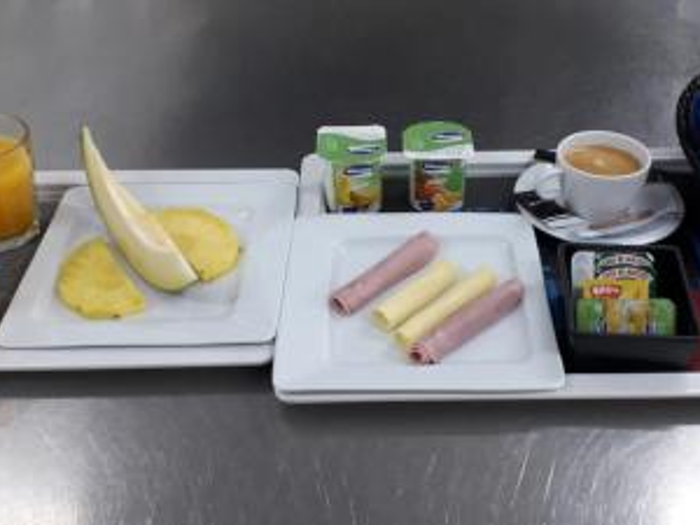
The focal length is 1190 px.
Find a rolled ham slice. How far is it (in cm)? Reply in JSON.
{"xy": [386, 274], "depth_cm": 90.8}
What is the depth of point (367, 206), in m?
1.003
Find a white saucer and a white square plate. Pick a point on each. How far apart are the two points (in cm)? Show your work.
White saucer: at (640, 204), depth: about 100.3 cm
White square plate: at (164, 311), depth: about 89.4 cm
Offset in the image plane: about 38.8 cm
Depth offset = 100.3 - 89.4 = 10.9 cm
Distance = sqrt(offset in the image plane^2 + depth offset^2) = sqrt(38.8^2 + 10.9^2) = 40.3 cm
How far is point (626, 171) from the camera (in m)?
0.977
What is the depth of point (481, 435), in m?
0.832
